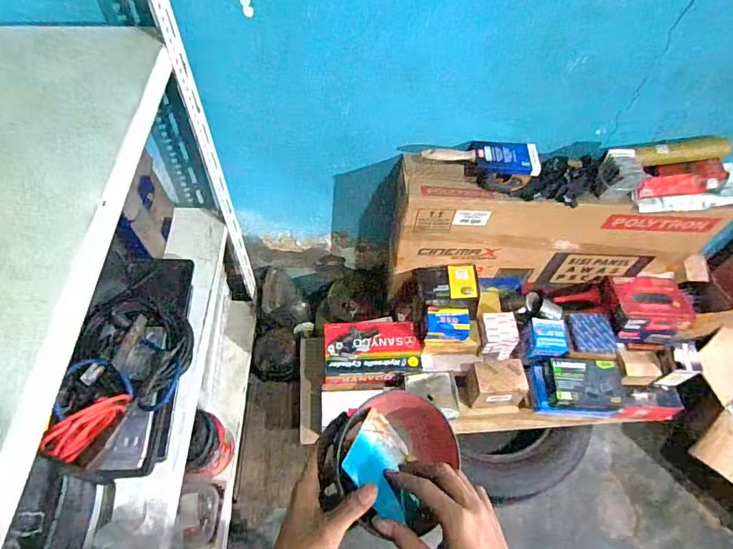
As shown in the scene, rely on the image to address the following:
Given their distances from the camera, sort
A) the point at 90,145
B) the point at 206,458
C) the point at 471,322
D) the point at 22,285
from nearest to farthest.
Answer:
the point at 22,285, the point at 90,145, the point at 206,458, the point at 471,322

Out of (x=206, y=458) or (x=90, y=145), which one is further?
(x=206, y=458)

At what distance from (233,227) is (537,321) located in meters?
0.839

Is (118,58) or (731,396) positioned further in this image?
(731,396)

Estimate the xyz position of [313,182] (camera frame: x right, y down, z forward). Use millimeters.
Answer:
(-144, -248, 1246)

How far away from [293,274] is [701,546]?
1546mm

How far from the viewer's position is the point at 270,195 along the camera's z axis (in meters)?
1.264

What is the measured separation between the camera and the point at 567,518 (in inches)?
55.00

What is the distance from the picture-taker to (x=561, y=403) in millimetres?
1190

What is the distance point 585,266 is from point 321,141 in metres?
0.789

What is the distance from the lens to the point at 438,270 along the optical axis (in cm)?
122.1

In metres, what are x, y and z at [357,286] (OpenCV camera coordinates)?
(-0.028, 0.039, 1.484)

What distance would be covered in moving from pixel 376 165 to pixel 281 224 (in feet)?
1.088

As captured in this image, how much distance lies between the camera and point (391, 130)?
3.887 feet

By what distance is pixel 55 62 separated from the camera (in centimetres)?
76.1

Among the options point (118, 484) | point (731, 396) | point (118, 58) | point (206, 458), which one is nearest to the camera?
point (118, 58)

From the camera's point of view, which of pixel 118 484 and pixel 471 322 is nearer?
pixel 118 484

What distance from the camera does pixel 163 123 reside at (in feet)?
3.347

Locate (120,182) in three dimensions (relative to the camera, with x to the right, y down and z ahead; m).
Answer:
(-0.340, -0.127, 0.635)

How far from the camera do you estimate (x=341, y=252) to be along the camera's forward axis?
145.2 cm

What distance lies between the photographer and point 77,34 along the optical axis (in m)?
0.800

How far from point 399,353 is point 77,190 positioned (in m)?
0.862

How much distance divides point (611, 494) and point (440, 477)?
1289mm
